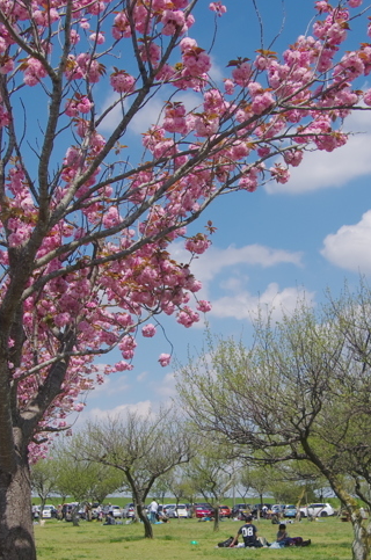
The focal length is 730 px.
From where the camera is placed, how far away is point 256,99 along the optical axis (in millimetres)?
5843

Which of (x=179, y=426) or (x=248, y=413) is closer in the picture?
(x=248, y=413)

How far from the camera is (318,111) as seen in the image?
683 cm

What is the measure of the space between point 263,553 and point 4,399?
15969 millimetres

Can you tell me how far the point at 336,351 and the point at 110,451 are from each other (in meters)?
18.7

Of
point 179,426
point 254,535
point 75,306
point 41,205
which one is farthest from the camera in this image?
point 179,426

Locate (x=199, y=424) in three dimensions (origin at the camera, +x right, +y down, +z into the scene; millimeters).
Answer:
(366, 3681, 18304)

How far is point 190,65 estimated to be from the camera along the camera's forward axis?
5882mm

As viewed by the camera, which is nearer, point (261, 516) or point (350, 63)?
point (350, 63)

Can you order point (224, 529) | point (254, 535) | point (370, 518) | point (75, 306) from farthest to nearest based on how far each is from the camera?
1. point (224, 529)
2. point (254, 535)
3. point (370, 518)
4. point (75, 306)

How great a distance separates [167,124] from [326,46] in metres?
1.55

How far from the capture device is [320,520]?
68.3 m

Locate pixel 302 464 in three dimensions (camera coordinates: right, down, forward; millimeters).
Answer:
(3356, 5310, 20594)

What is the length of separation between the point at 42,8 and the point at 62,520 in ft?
214

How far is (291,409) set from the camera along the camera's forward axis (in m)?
16.7

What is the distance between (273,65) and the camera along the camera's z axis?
6.30 metres

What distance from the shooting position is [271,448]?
1810 cm

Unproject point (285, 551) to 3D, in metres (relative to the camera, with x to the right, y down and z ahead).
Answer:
(2.99, 8.08, 21.02)

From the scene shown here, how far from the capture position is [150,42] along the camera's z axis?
18.1 ft

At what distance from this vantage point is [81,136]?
7.42m

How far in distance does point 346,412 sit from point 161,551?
8206 millimetres

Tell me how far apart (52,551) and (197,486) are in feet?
90.8

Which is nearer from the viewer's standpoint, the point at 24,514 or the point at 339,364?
the point at 24,514
